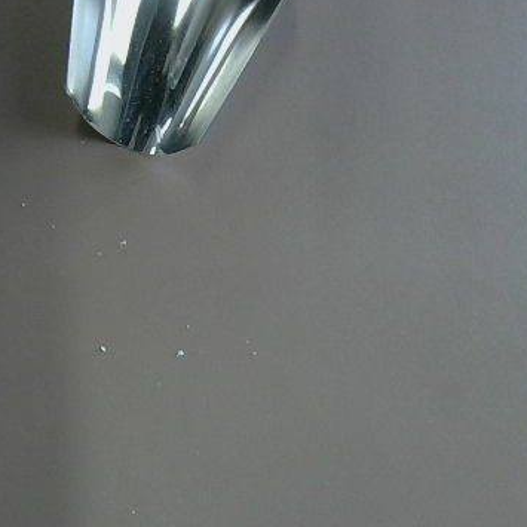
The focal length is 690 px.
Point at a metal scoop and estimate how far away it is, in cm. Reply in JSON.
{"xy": [172, 37], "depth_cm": 32.0}
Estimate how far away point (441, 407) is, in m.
0.354
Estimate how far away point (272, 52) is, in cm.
34.1
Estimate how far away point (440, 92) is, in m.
0.342
